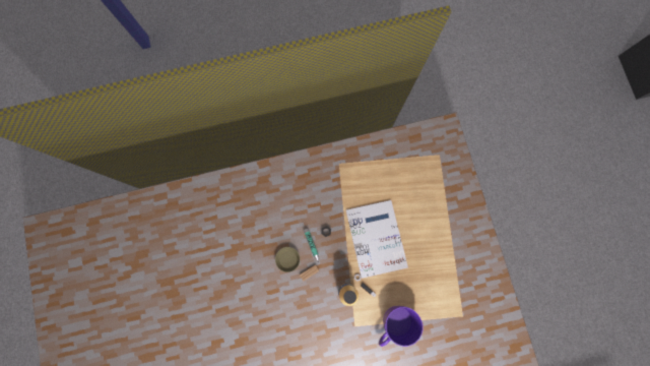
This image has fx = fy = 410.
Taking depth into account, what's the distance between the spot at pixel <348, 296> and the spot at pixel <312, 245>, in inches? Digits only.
8
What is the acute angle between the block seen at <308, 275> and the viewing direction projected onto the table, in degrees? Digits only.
58
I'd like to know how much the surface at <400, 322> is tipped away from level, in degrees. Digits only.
0
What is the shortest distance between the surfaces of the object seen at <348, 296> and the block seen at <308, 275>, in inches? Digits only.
3
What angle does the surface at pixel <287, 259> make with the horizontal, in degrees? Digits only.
0
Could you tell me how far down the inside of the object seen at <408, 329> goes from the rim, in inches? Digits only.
4
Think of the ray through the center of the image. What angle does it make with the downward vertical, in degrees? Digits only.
10
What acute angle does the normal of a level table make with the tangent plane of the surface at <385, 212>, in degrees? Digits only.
90
